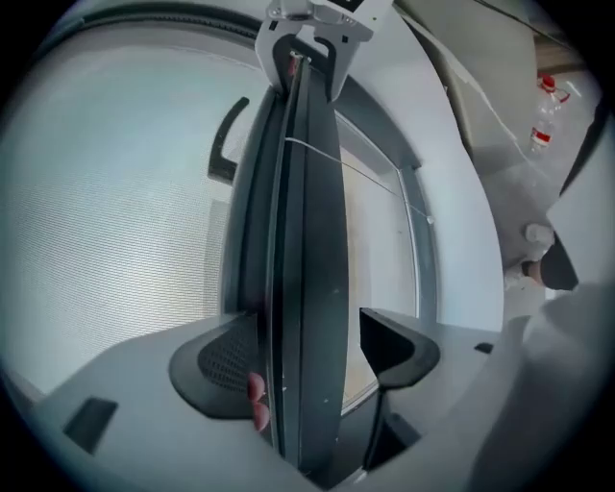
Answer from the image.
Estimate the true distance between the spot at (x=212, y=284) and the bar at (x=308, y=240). From the spot at (x=212, y=284) to the bar at (x=308, y=240) it is 0.117 m.
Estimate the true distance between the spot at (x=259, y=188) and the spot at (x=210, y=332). From the spot at (x=259, y=188) to the spot at (x=210, y=332) it is 0.121 m.
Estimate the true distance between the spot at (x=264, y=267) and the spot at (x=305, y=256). From the spot at (x=264, y=267) to the spot at (x=305, y=256) it is 0.037 m.
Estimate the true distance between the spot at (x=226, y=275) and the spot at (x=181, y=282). From the spot at (x=226, y=275) to the spot at (x=181, y=282) it is 0.071 m.
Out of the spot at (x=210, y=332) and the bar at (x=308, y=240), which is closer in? The nearer to the camera, of the spot at (x=210, y=332) and the bar at (x=308, y=240), is the spot at (x=210, y=332).
